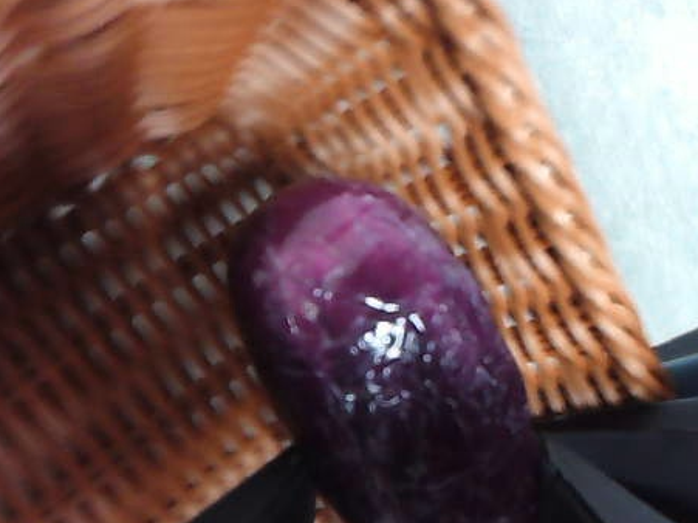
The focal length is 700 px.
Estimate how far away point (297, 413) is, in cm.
10.7
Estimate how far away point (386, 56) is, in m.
0.18
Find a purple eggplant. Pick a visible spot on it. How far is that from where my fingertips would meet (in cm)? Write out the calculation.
Where the fingertips would meet: at (426, 459), depth ≈ 13.3 cm
Purple eggplant: at (384, 407), depth ≈ 10.4 cm
Ahead = object depth − fingertip depth = 10.4 − 13.3 = -2.9 cm
Right of the fingertips ≈ -0.6 cm
Down from the fingertips ≈ -1.3 cm
Distance = √(ahead² + right² + down²) = √((-2.9)² + (-0.6)² + (-1.3)²) = 3.2 cm
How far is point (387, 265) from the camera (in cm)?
10.5
